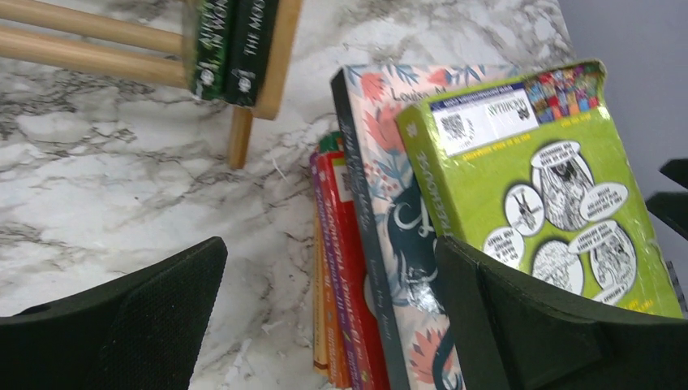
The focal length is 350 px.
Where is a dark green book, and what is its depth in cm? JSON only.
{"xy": [249, 32], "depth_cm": 15.6}
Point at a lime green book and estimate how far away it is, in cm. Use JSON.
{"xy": [514, 148], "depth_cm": 18.7}
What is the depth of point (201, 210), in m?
0.281
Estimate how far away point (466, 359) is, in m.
0.114
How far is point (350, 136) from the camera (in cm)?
19.0
